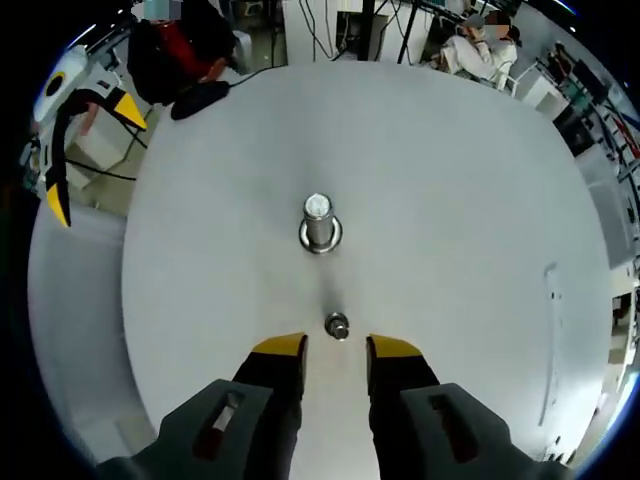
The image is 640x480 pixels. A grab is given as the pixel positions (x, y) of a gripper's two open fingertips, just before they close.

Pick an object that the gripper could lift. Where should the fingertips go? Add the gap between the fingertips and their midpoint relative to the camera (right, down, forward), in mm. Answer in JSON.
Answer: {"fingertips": [[291, 226], [346, 224]], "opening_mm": 40, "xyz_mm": [-7, -14, 155]}

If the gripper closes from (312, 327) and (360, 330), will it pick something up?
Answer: Yes

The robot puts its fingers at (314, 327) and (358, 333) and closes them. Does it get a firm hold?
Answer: Yes

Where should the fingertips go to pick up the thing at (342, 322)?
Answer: [[312, 319], [361, 332]]

